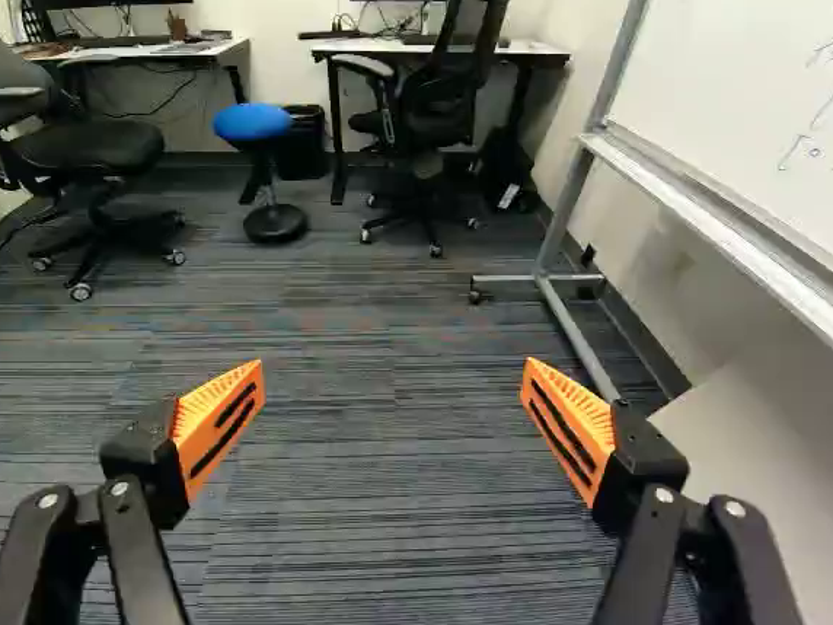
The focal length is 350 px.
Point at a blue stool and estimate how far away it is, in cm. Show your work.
Position in the image: (252, 128)
Opposite edges: (249, 104), (271, 242)
Apparent span = √((271 - 249)² + (242 - 104)²) = 140 px
Physical span ≈ 60.5 cm
Distance = focal length × physical span / apparent span = 350 × 60.5 / 140 = 151.2 cm
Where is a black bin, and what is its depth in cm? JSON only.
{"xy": [302, 159], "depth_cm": 226.4}
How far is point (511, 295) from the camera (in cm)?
149.7
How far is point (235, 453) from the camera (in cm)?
98.4
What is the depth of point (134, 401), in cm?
110.5
